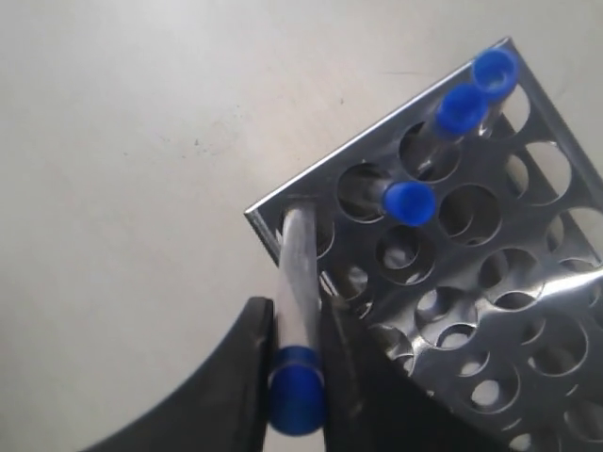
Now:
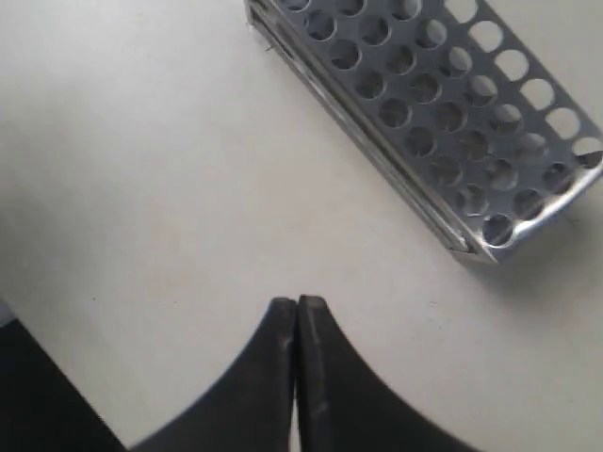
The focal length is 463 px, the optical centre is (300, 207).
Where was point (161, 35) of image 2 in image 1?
[151, 214]
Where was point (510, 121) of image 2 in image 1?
out of view
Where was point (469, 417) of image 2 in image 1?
out of view
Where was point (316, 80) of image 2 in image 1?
hidden
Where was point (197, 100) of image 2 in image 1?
[190, 321]
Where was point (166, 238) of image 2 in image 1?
out of view
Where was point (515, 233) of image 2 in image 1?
out of view
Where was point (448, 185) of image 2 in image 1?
out of view
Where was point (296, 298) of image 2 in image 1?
on the gripper
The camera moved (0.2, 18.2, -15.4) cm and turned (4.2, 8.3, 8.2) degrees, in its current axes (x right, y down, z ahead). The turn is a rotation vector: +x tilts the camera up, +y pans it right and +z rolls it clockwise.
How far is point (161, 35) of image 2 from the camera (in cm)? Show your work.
Match in image 1: (151, 214)
Lens distortion: small
Without the rotation = (151, 214) rotated by (-4.2, -8.3, -8.2) degrees = (77, 277)
Shift in y = 277 - 35 = 242 px
Pixels from centre = 277 - 207 = 70 px
Depth = (focal length * move down - pixels from centre * move ahead) / shift = (463 * 18.2 - 70 * (-15.4)) / 242 = (8426.6 - (-1078)) / 242 = 9504.6 / 242 = 39.3 cm
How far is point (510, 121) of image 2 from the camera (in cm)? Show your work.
Match in image 1: out of view, so can't triangulate
Estimated depth: about 31.3 cm
